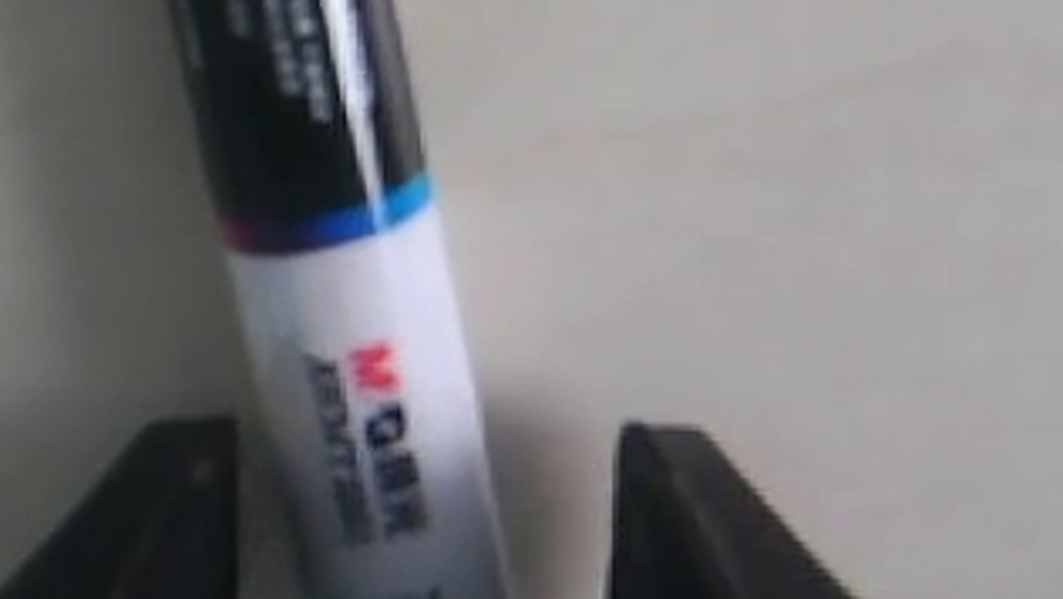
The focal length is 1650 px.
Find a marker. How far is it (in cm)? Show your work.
Pixel: (311, 146)
Edge pixels: (214, 202), (423, 153)
Span in the image = √((423 − 214)² + (202 − 153)²) = 215 px
True span ≈ 1.4 cm
Distance from the camera = focal length × true span / span in the image = 1650 × 1.4 / 215 = 10.7 cm
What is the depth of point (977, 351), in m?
0.12
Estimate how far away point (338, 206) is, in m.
0.11
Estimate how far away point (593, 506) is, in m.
0.13
